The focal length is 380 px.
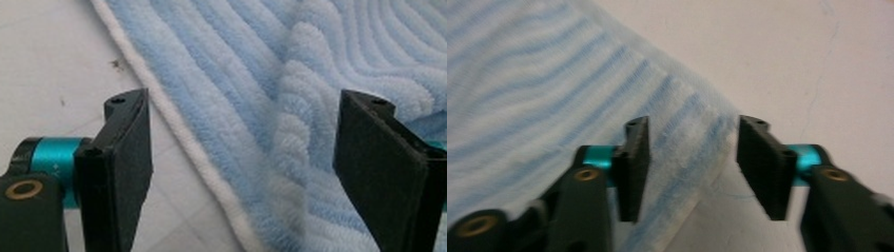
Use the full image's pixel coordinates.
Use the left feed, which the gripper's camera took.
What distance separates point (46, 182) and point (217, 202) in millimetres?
69

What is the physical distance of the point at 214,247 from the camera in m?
0.120

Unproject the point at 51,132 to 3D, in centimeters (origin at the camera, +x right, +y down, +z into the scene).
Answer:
(-5.7, 0.2, 12.6)

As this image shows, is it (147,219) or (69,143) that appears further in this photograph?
(147,219)

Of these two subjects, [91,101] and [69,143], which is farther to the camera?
[91,101]

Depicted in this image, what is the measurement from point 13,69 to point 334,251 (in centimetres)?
12.3

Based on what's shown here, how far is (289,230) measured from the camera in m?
0.105

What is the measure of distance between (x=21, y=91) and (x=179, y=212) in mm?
70

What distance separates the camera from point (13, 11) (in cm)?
15.2

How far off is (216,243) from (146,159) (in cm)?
4.3

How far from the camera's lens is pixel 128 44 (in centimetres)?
15.4

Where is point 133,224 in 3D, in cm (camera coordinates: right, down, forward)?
(-1.9, 2.1, 8.2)

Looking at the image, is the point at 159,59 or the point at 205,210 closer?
the point at 205,210

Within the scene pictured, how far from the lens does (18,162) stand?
0.243 ft

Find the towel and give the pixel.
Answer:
[327,21]

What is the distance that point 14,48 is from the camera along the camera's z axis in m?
0.142

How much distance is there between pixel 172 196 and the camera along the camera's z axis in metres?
0.125

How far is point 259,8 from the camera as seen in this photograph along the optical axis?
0.185 metres
